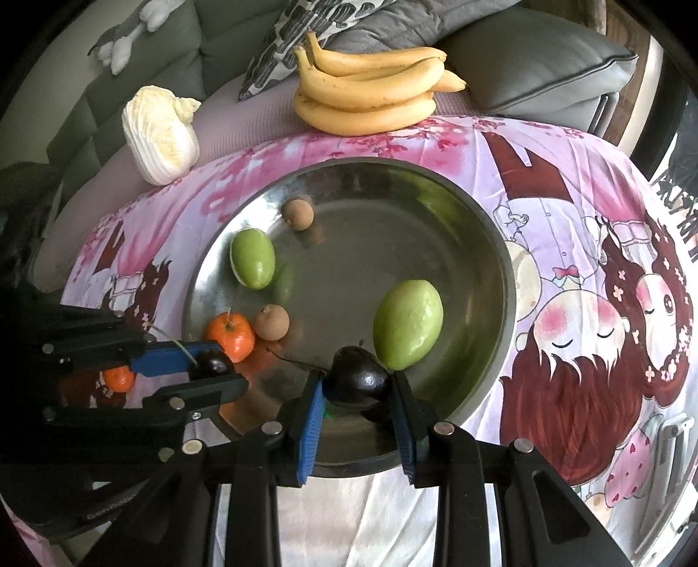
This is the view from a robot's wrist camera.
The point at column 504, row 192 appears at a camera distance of 20 centimeters.
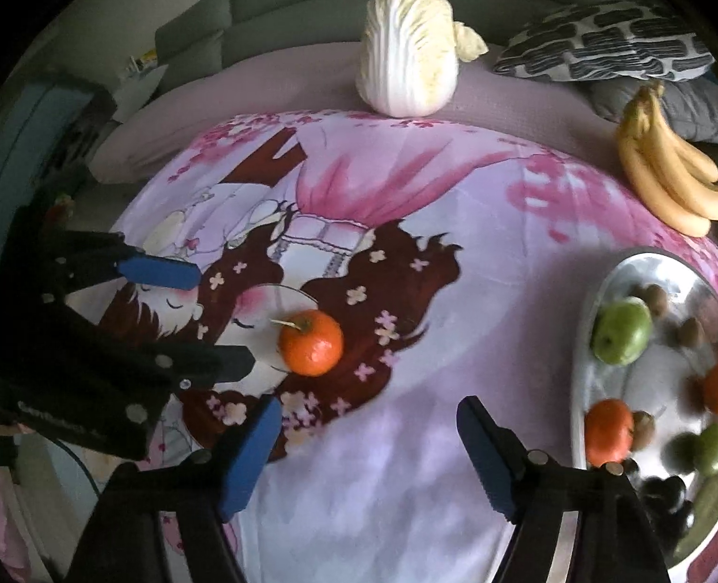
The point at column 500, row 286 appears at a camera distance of 17 centimeters.
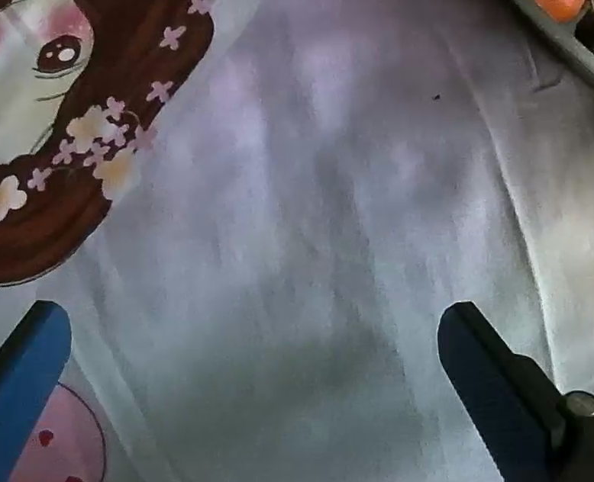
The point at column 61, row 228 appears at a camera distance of 15 centimeters.
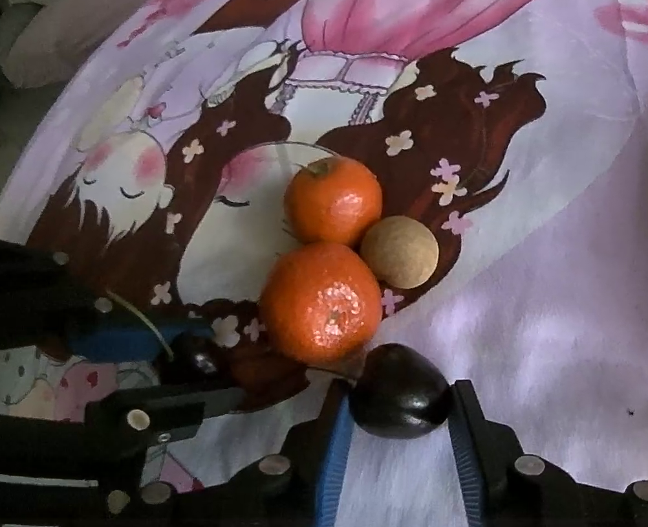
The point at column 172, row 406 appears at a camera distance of 12 centimeters.
